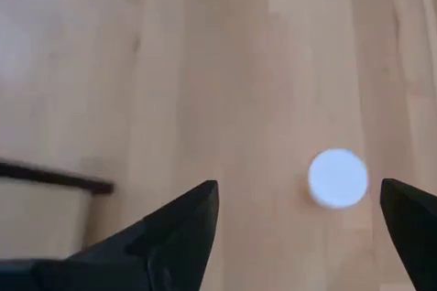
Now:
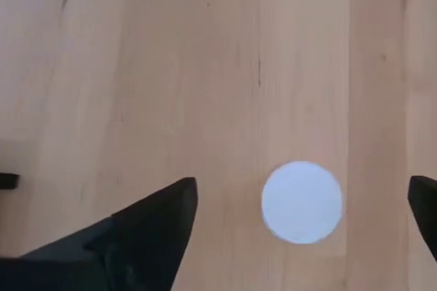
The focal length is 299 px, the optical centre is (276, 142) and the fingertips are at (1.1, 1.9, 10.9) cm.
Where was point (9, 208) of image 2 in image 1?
[108, 209]
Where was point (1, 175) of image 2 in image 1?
[101, 184]
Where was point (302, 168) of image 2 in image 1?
[337, 154]
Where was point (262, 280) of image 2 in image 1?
[309, 251]
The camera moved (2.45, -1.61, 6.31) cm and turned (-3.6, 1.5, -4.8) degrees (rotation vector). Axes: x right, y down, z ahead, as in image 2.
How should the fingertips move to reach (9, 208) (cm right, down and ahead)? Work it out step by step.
Same point in image 1: (108, 209)
Lens distortion: small
Without the rotation = (108, 209) rotated by (3.6, -1.5, 4.8) degrees = (95, 176)
Disparity in x = 95 - 9 = 86 px
Pixels from centre = 95 - 276 = -181 px
Depth = (focal length * move right - pixels from centre * move ahead) / disparity = (299 * 2.45 - (-181) * 6.31) / 86 = (732.55 - (-1142.11)) / 86 = 1874.66 / 86 = 21.8 cm
Right of the camera ~ -19.8 cm
Down from the camera ~ 4.8 cm
Offset = (right, down, depth) - fingertips = (-19.8, 4.8, 21.8) - (1.1, 1.9, 10.9) = (-20.9, 2.9, 10.9) cm
Would closing now pinch that exact spot? no
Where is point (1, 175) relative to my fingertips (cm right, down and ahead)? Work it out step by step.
Same point in image 1: (101, 184)
Lens distortion: small
Without the rotation = (101, 184) rotated by (3.6, -1.5, 4.8) degrees = (89, 150)
Disparity in x = 89 - 1 = 88 px
Pixels from centre = 89 - 276 = -187 px
Depth = (focal length * move right - pixels from centre * move ahead) / disparity = (299 * 2.45 - (-187) * 6.31) / 88 = (732.55 - (-1179.97)) / 88 = 1912.52 / 88 = 21.7 cm
Right of the camera ~ -20.3 cm
Down from the camera ~ 2.4 cm
Offset = (right, down, depth) - fingertips = (-20.3, 2.4, 21.7) - (1.1, 1.9, 10.9) = (-21.4, 0.5, 10.8) cm
Would closing now pinch that exact spot? no
